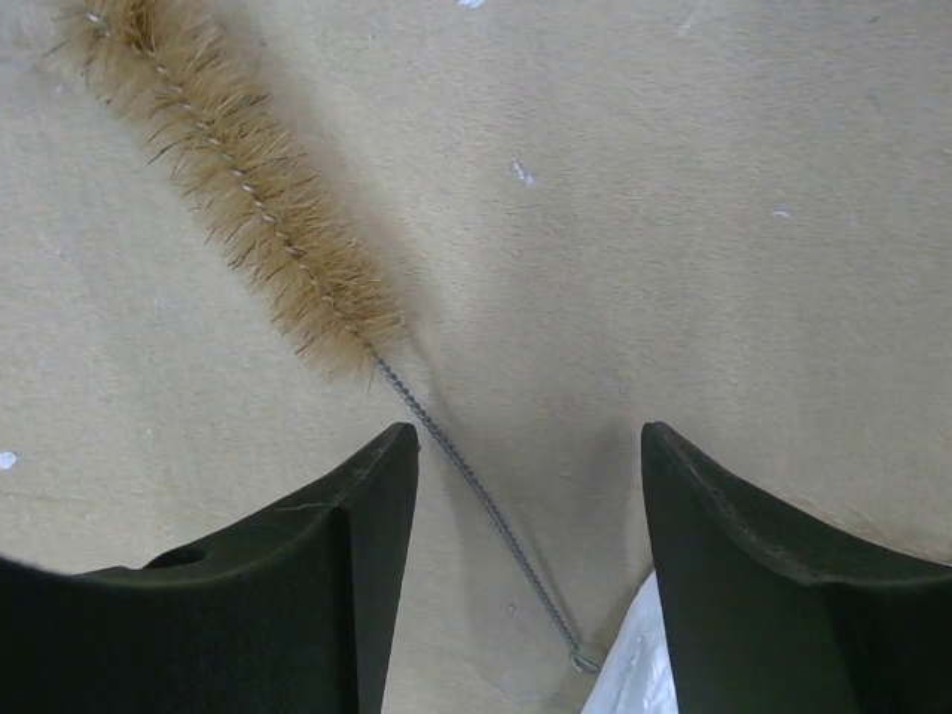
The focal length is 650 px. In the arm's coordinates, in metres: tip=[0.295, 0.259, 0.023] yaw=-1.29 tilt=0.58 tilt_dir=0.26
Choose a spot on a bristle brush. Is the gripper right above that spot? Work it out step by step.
Bristle brush: at (149, 48)
Where the gripper would land: (528, 412)
Gap right in the image ≈ -0.078 m
Gap up in the image ≈ 0.082 m
Image right, in the arm's axes = (cos(yaw), sin(yaw)) = (cos(-1.29), sin(-1.29)) = (0.277, -0.961)
Image up, in the arm's axes = (-sin(yaw), cos(yaw)) = (0.961, 0.277)
Move = gap right × image right + gap up × image up = -0.078 × (0.277, -0.961) + 0.082 × (0.961, 0.277) = (0.057, 0.098) m
Goal = tip + move = (0.295, 0.259) + (0.057, 0.098) = (0.352, 0.357) m
Distance to move = √(0.057² + 0.098²) = 0.113 m
Lined up (within 0.02 m)? 0.113 ≥ 0.02, so no
